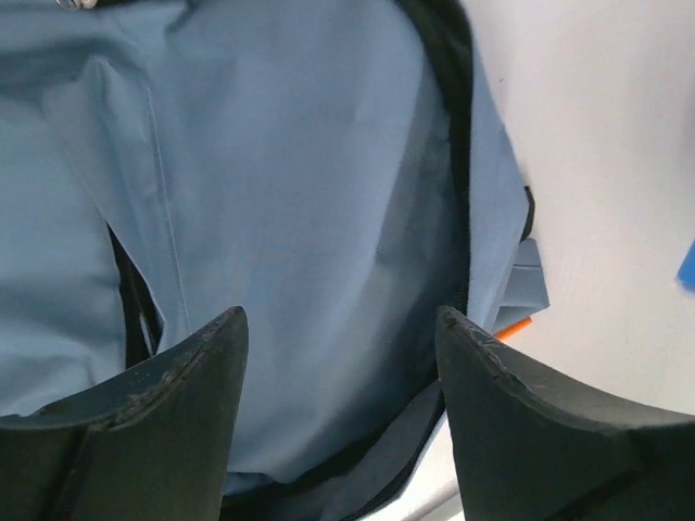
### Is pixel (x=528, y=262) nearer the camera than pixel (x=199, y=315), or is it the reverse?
pixel (x=199, y=315)

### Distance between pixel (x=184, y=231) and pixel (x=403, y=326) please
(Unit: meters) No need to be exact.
0.13 m

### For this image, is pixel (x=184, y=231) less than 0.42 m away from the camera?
yes

